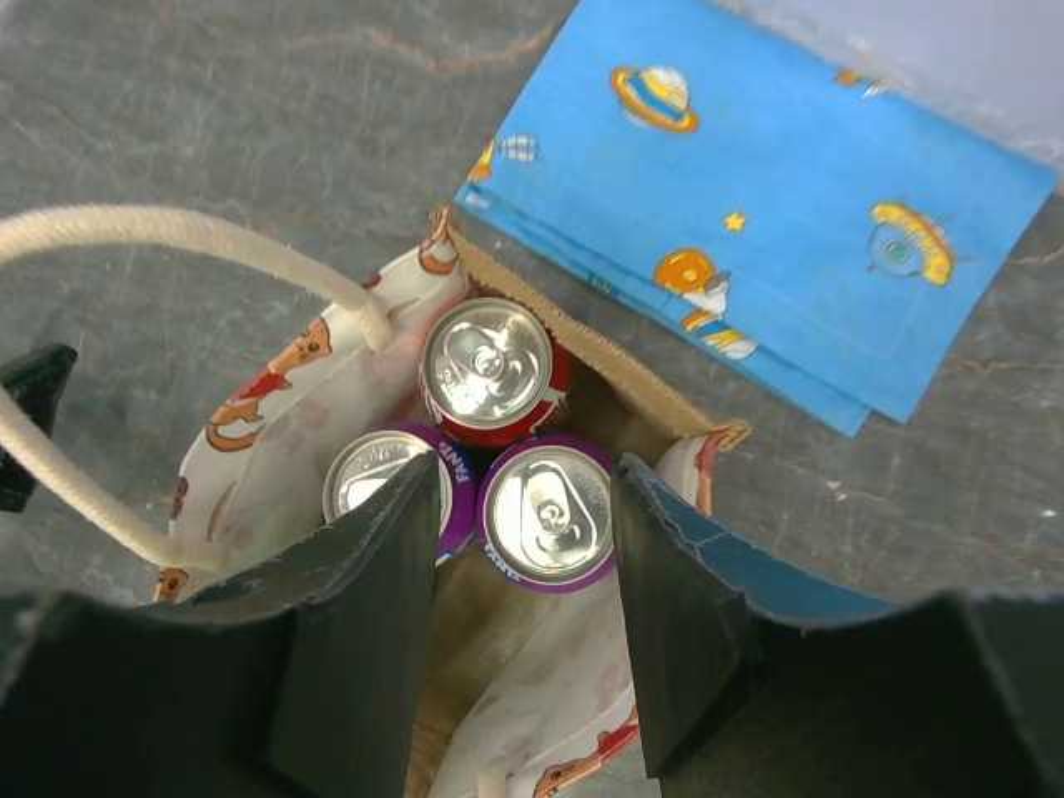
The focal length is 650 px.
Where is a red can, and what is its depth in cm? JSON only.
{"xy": [487, 369], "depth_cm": 26.1}
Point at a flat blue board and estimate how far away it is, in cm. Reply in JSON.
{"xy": [765, 216], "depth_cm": 36.5}
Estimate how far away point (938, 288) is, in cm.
35.4
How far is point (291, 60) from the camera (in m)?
0.424
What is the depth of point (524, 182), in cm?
37.9
